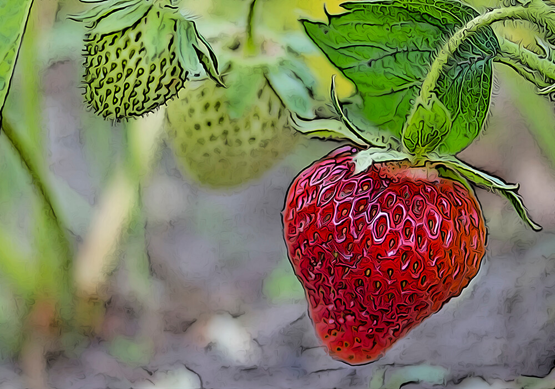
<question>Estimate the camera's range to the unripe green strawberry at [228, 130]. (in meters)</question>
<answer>0.138 m</answer>
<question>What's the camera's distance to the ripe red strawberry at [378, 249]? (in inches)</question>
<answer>4.6 in</answer>
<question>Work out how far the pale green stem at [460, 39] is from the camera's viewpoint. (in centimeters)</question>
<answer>12.0 cm</answer>
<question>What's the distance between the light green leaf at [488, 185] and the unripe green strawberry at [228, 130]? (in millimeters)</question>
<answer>46 mm</answer>
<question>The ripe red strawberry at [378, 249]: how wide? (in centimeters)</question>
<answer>3.1 cm</answer>
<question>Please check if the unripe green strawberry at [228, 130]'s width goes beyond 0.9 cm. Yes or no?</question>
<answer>yes</answer>
